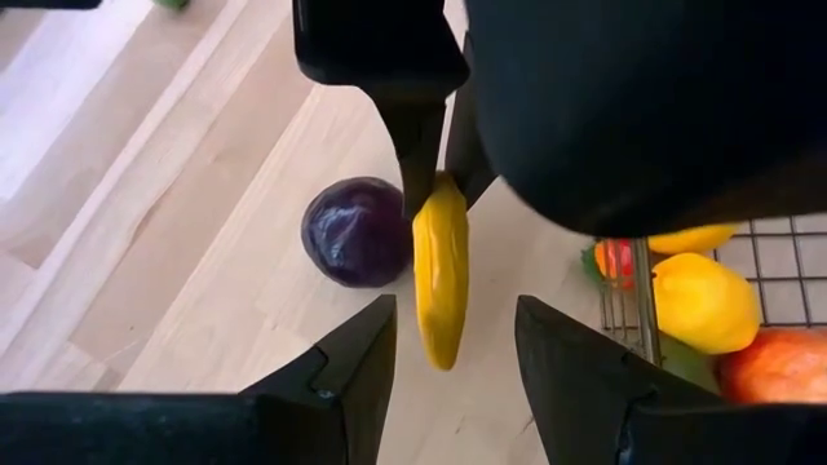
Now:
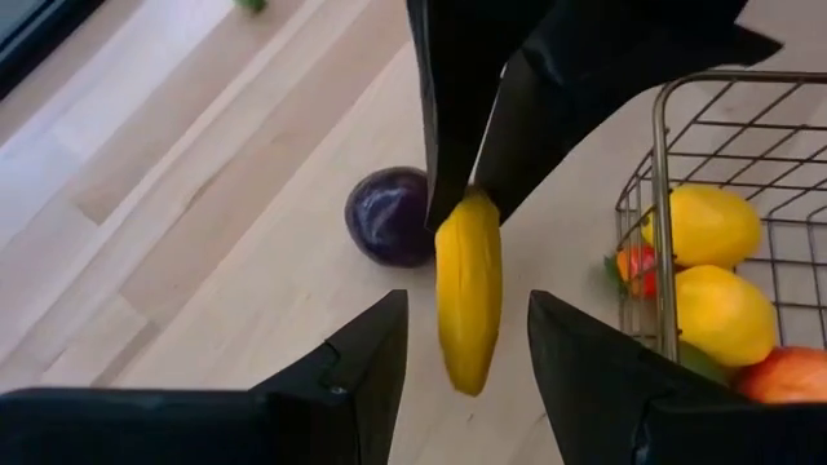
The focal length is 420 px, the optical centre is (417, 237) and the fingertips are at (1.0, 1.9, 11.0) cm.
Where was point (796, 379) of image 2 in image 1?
[781, 366]
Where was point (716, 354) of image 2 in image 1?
[699, 345]
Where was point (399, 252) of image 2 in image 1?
[364, 273]
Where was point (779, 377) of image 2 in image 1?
[764, 364]
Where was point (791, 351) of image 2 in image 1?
[775, 337]
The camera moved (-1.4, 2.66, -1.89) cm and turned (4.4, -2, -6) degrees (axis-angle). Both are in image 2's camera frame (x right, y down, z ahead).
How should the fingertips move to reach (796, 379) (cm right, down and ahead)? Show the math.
Same point in image 1: (781, 366)
Lens distortion: small
Corrected for the turn = (781, 366) rotated by (-4.4, 2, 6) degrees = (801, 448)
Disparity in y = 448 − 379 = 69 px
Pixels from centre = 448 − 237 = 211 px
Depth = (focal length × move down − pixels from centre × move ahead) / disparity = (420 × 2.66 − 211 × (-1.89)) / 69 = (1117.2 − (-398.79)) / 69 = 1515.99 / 69 = 22.0 cm
Right of the camera ≈ 20.2 cm
Down from the camera ≈ 7.6 cm
From the fingertips = (right, down, depth) − fingertips = (20.2, 7.6, 22.0) − (1.0, 1.9, 11.0) = (19.2, 5.7, 11.0) cm
Between the fingers? no
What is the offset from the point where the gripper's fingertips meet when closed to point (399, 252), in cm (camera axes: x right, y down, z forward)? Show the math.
Same point in image 1: (364, 273)
Lens distortion: small
Corrected for the turn = (364, 273) rotated by (-4.4, 2, 6) degrees = (373, 300)
Disparity in y = 300 − 252 = 48 px
Pixels from centre = 300 − 237 = 63 px
Depth = (focal length × move down − pixels from centre × move ahead) / disparity = (420 × 2.66 − 63 × (-1.89)) / 48 = (1117.2 − (-119.07)) / 48 = 1236.27 / 48 = 25.8 cm
Right of the camera = (x − centre x) × depth / focal length = (399 − 417) × 25.8 / 420 = -1.1 cm
Down from the camera = (y − centre y) × depth / focal length = (252 − 237) × 25.8 / 420 = 0.9 cm
From the fingertips = (right, down, depth) − fingertips = (-1.1, 0.9, 25.8) − (1.0, 1.9, 11.0) = (-2.1, -1.0, 14.8) cm
Between the fingers? no
